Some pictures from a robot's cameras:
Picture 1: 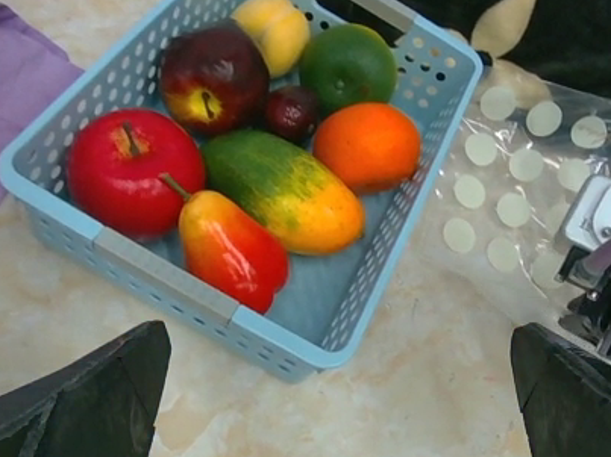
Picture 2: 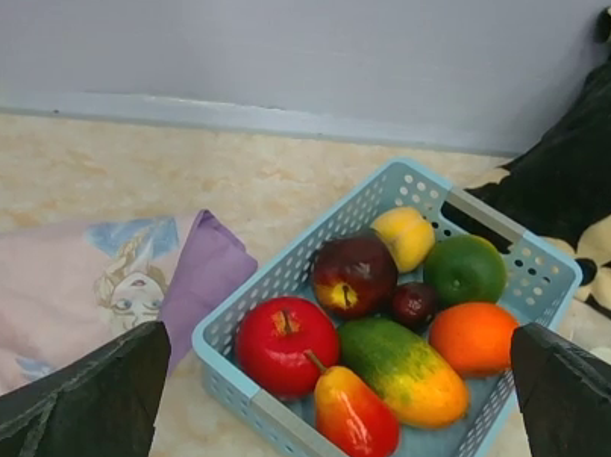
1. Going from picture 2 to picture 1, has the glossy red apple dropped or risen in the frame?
Risen
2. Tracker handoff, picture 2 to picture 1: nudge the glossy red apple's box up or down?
Up
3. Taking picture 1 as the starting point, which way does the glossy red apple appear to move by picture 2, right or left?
Right
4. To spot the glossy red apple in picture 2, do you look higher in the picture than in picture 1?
No
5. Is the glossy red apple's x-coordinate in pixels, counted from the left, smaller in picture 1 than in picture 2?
Yes
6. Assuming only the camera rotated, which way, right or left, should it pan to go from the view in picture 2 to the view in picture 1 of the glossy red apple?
Right
